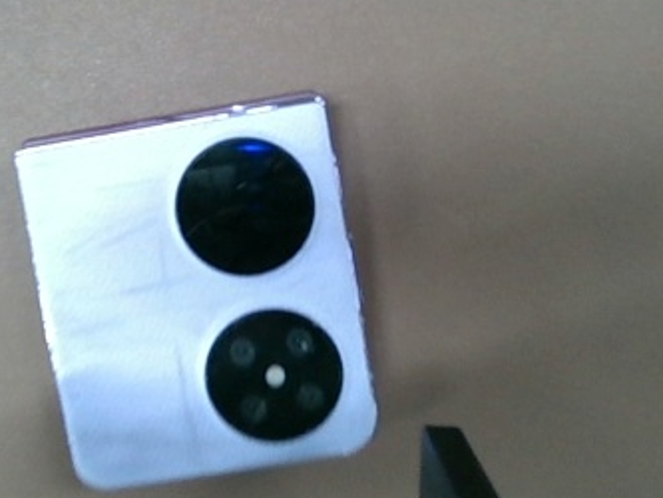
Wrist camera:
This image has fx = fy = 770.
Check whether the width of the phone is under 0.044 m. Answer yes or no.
no
